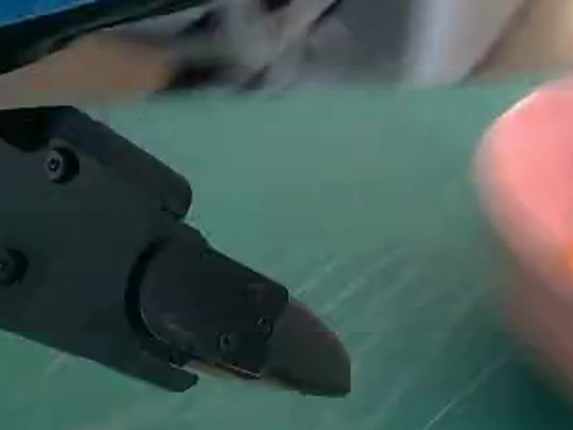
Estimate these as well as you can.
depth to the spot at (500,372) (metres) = 0.349
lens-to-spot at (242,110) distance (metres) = 0.529
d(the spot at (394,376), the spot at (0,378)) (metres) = 0.172
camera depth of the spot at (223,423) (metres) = 0.320
